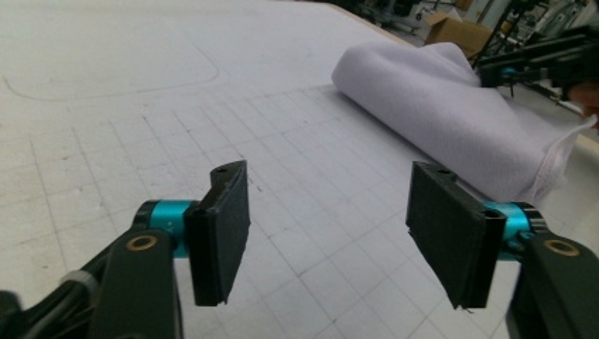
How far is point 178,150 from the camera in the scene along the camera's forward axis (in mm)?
185

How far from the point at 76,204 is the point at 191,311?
77mm

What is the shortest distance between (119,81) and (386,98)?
0.206 metres

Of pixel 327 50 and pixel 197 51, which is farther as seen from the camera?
pixel 327 50

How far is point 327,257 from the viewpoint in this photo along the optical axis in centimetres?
15.4

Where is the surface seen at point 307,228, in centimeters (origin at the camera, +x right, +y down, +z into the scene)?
(0.4, 3.1, 16.5)

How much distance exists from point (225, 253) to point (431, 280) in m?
0.124

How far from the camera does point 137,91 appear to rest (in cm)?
22.1

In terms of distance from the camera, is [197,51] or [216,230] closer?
[216,230]

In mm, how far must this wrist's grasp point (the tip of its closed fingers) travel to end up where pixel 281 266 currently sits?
52

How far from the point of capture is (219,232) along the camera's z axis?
0.244ft

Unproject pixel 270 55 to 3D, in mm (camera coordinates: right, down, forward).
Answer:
(-31, -120, 324)

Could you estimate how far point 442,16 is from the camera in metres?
2.452

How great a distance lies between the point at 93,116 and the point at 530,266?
0.224 meters

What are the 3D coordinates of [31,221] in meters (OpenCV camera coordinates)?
(-0.116, 0.022, 0.131)

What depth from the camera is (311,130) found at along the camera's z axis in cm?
23.6

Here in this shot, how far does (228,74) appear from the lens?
272 mm

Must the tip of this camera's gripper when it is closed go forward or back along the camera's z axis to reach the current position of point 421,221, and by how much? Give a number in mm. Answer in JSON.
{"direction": "back", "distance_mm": 18}

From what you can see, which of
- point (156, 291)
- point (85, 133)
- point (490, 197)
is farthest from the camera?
point (490, 197)

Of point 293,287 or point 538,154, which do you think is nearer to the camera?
point 293,287

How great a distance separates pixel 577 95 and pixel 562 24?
3.306 metres

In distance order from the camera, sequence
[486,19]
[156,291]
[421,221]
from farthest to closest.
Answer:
[486,19], [421,221], [156,291]

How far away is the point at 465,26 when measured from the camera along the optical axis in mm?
2369

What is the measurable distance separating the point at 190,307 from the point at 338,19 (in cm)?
50.7

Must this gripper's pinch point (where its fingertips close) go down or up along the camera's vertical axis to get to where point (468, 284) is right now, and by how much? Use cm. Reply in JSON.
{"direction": "down", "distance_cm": 2.0}

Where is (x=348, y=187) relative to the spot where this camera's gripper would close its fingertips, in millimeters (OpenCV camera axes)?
(21, 4, 84)

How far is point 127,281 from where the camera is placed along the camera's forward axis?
2.20 inches
